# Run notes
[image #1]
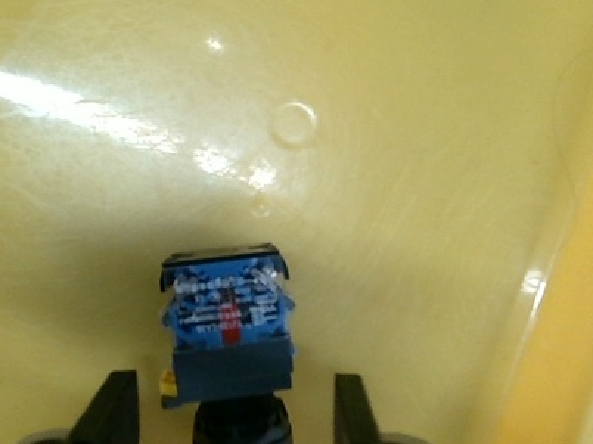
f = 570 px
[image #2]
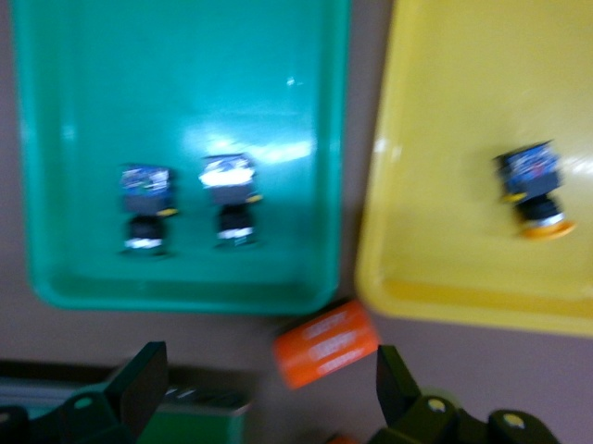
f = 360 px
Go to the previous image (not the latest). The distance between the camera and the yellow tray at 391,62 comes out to 7.6 in.
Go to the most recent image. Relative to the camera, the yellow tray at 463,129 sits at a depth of 12.1 in.
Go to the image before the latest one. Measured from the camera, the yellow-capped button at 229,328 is 6.2 in away.
